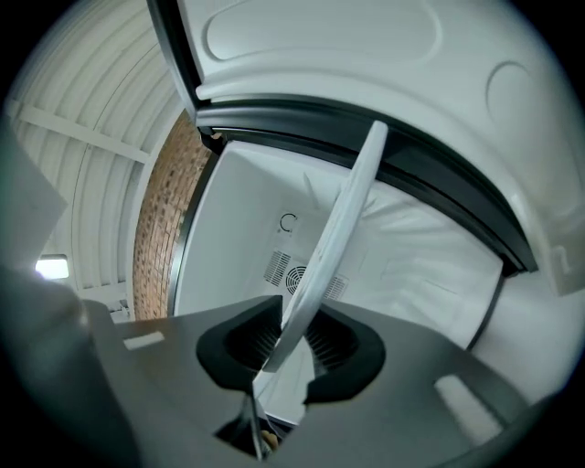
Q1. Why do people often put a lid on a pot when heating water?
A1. A lid keeps heat in, so the water boils sooner.

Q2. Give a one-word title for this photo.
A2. Gripping

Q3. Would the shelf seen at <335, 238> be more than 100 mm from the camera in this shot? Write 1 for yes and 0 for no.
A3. 0

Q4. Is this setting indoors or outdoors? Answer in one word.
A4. Indoors

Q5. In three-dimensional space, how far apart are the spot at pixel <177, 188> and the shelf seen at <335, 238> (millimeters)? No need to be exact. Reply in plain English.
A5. My estimate is 969 mm.

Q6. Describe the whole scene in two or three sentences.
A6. A gripper with black, ridged fingertips holds a thin white panel in front of an open, empty white compartment with vents at the back. A white door with a dark seal is open beside it. A brick wall and a white ribbed ceiling with a bright light can be seen to the left.

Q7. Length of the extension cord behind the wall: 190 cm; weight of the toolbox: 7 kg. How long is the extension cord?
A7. 190 cm

